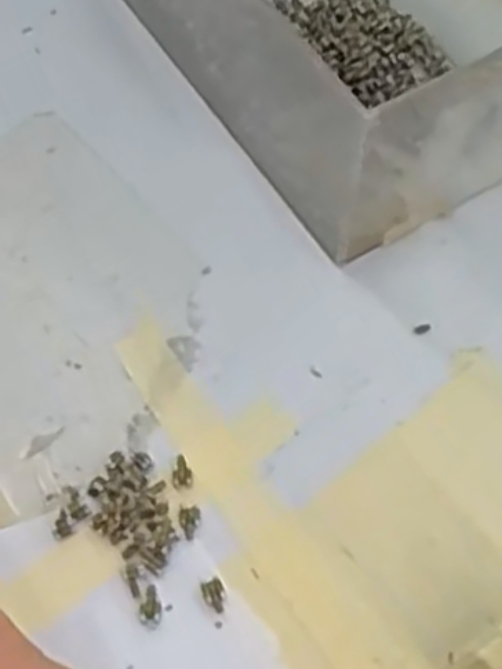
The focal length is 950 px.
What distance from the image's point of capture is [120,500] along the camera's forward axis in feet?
0.834

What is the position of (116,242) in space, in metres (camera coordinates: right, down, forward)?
(-0.043, -0.030, 0.302)

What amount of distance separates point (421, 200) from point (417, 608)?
0.418 ft

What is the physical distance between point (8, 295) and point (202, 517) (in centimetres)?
9.2

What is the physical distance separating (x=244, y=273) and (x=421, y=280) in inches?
2.13

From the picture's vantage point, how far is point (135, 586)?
247 millimetres

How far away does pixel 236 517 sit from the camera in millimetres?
257

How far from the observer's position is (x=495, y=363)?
0.933ft

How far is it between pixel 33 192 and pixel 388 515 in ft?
0.504

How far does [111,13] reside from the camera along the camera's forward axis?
1.154ft

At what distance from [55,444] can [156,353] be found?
4.0 cm

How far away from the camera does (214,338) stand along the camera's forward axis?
285 millimetres

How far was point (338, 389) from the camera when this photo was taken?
10.94 inches

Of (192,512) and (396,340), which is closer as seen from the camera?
(192,512)

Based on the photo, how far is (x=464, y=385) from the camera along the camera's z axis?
0.920 feet

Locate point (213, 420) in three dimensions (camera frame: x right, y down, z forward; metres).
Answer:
(-0.011, 0.024, 0.271)

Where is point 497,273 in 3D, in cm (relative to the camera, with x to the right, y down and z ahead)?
(7.5, -1.9, 30.0)

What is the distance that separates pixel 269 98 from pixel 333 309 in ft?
0.241

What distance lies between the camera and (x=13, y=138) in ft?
1.058
